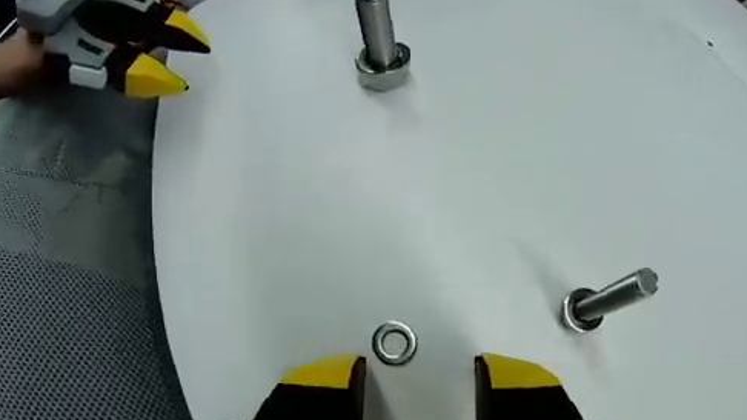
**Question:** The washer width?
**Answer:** The washer is approximately 2 cm in width.

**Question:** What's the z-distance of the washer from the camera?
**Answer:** Looking through the camera, the washer is about 14 cm away.

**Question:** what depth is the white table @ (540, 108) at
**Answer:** Along the camera's viewing axis, the white table is 19 cm out.

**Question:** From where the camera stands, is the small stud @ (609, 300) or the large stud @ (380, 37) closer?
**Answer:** Of the small stud @ (609, 300) and the large stud @ (380, 37), the one in front from the camera's view is the small stud.

